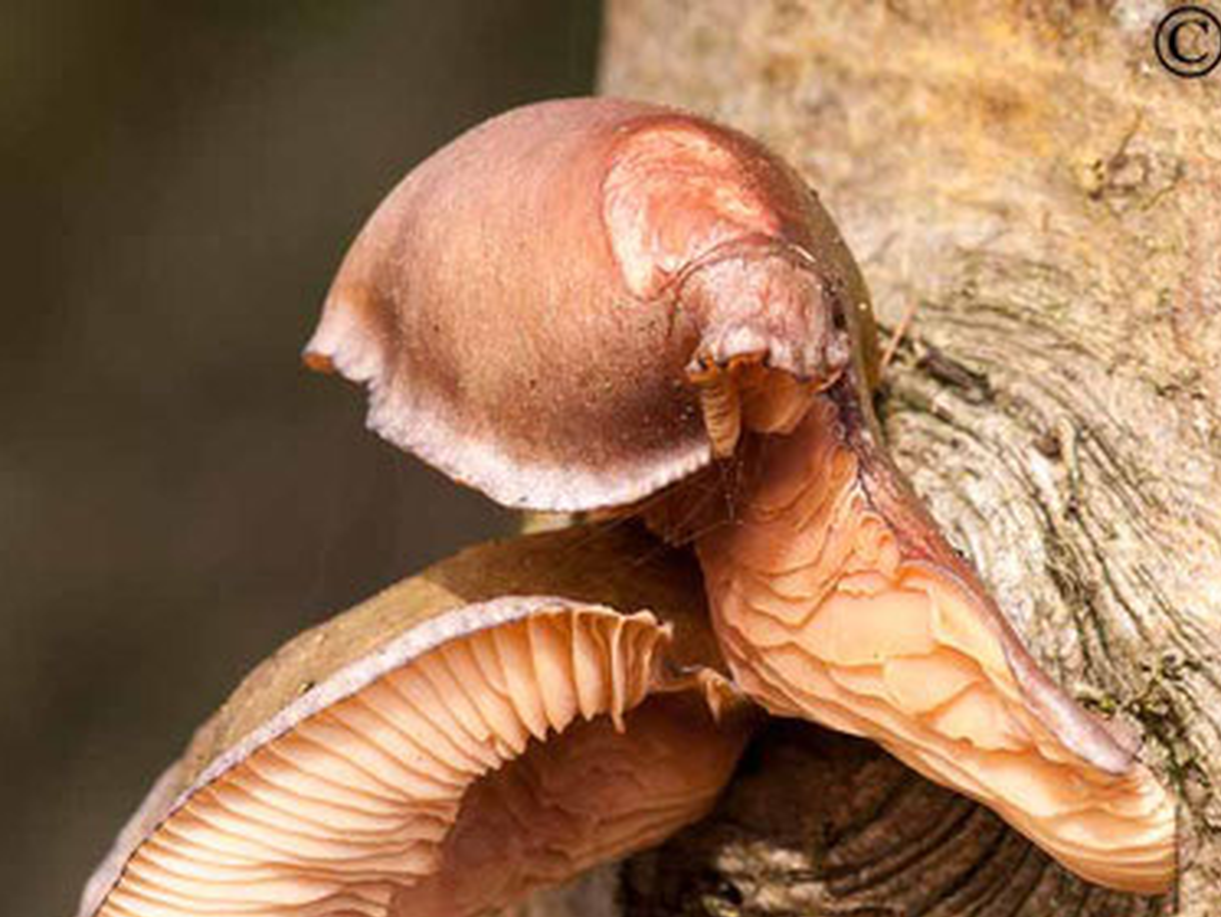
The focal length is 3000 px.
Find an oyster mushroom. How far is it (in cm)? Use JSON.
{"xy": [721, 437], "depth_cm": 16.7}
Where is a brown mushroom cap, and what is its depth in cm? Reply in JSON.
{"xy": [358, 840], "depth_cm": 17.0}
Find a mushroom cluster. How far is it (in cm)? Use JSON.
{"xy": [548, 640], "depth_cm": 16.8}
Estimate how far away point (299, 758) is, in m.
0.165
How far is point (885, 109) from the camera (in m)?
0.198
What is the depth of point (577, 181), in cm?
16.9
